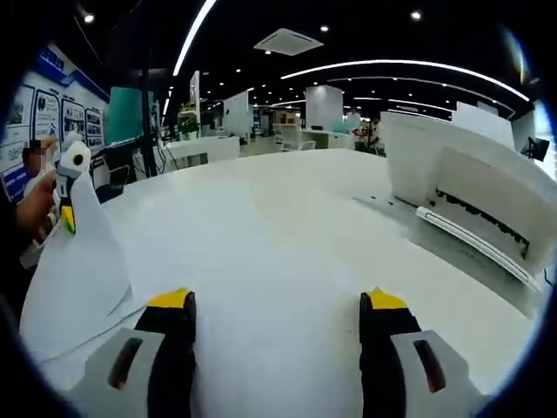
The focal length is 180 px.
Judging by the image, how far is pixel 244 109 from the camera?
2.110 meters

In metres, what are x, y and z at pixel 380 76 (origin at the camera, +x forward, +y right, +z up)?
(3.373, 2.817, 3.710)

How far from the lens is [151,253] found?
0.523ft

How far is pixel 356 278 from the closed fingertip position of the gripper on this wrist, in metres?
0.054

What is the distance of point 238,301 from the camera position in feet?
0.388

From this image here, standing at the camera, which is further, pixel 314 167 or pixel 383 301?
pixel 314 167

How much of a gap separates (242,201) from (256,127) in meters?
5.308

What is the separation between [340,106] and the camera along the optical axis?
16.620 feet

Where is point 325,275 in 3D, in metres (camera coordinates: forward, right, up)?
(0.140, 0.039, -0.052)

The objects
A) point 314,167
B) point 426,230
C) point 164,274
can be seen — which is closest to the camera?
point 164,274

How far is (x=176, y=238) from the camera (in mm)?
187

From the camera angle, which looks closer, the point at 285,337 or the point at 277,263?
the point at 285,337

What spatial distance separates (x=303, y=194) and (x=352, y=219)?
0.329ft

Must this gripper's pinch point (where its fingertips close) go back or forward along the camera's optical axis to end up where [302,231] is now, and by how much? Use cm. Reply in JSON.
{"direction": "forward", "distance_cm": 7.3}

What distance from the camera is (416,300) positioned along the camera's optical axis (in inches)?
4.02

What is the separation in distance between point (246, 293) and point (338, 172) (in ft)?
1.250

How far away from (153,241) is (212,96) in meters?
5.709

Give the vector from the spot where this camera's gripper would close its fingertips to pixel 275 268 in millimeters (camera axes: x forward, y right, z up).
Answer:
(22, -13, 7)

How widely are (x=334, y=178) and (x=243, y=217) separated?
23.9 cm

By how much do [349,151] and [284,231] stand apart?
742 mm

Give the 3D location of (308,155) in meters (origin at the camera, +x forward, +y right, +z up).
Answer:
(0.647, 0.113, 0.208)

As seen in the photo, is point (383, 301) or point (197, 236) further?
point (197, 236)

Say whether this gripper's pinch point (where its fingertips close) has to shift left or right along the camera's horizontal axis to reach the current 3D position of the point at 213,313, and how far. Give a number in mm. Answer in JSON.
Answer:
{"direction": "left", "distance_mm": 56}

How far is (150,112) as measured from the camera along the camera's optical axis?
60.8 centimetres

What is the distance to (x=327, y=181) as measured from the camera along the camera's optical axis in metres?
0.364

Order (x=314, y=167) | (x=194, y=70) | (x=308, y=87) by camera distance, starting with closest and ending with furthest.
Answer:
(x=314, y=167) → (x=194, y=70) → (x=308, y=87)

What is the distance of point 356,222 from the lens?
0.215 metres
